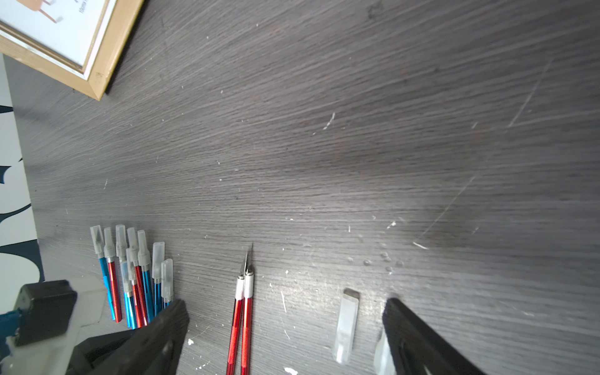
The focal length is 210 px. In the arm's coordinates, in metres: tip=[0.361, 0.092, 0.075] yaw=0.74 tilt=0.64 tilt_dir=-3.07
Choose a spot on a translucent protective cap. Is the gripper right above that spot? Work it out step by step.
Translucent protective cap: at (159, 245)
Where the gripper would land: (336, 259)
Gap right in the picture ≈ -0.220 m
Gap up in the picture ≈ -0.027 m (measured parallel to the ground, though from here the point appears above the landing spot)
Picture right, in the arm's axes = (cos(yaw), sin(yaw)) = (cos(0.74), sin(0.74)) = (0.738, 0.674)
Picture up, in the arm's axes = (-sin(yaw), cos(yaw)) = (-0.674, 0.738)
Move = gap right × picture right + gap up × picture up = -0.220 × (0.738, 0.674) + (-0.027) × (-0.674, 0.738) = (-0.144, -0.168) m
Goal = tip + move = (0.361, 0.092) + (-0.144, -0.168) = (0.217, -0.076) m
Distance to move = √((-0.144)² + (-0.168)²) = 0.221 m
Lined up (within 0.02 m)? 0.221 ≥ 0.02, so no
